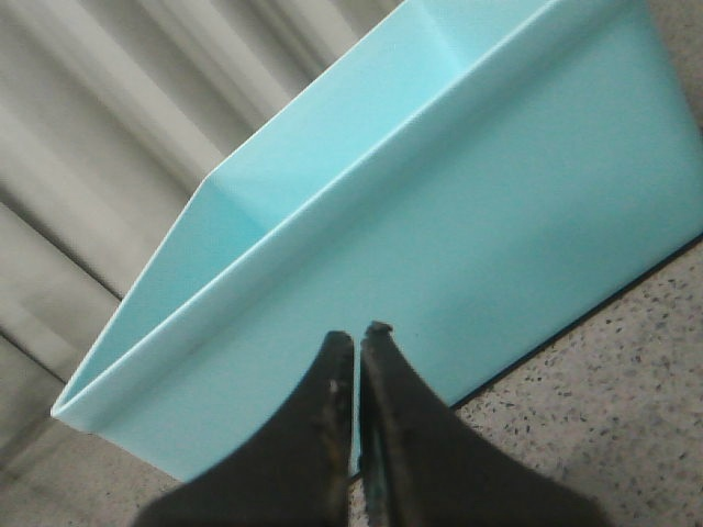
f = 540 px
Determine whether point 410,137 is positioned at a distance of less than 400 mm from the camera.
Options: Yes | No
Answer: Yes
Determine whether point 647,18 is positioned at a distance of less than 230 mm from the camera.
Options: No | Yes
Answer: Yes
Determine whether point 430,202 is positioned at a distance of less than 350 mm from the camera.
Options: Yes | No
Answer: Yes
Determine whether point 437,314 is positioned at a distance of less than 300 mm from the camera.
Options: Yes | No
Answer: Yes
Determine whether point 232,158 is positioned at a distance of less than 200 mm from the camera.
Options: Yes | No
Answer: No
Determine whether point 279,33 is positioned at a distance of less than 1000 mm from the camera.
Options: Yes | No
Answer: Yes
